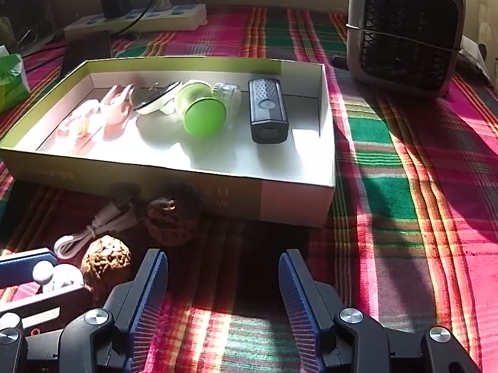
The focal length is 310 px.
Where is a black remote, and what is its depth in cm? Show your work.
Location: (268, 113)
Opposite edges: (250, 111), (285, 110)
Size in the image = sqrt((285 - 250)^2 + (111 - 110)^2) = 35 px
Real size ≈ 2.5 cm
Depth = focal length * real size / size in the image = 310 * 2.5 / 35 = 22.1 cm
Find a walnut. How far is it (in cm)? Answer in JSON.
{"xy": [106, 260], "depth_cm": 14.2}
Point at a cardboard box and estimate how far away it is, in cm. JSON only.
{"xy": [282, 183], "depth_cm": 15.3}
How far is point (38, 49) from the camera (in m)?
0.481
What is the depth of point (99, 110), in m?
0.252
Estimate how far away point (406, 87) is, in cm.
25.8
